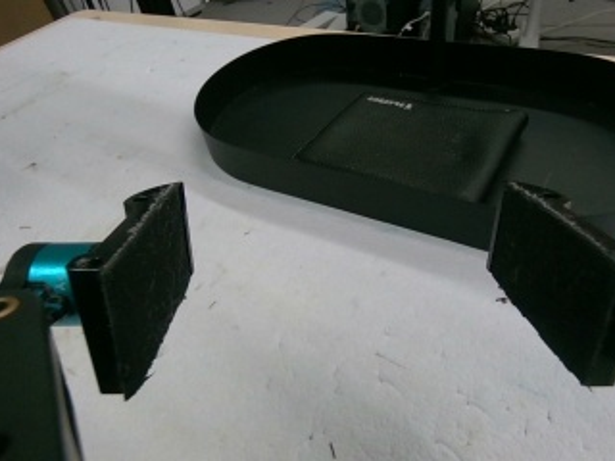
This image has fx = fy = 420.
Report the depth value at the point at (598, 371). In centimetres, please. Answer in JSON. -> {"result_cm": 7.8}
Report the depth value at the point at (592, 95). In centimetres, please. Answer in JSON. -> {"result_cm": 26.5}
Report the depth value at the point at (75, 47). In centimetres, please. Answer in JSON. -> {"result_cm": 50.5}
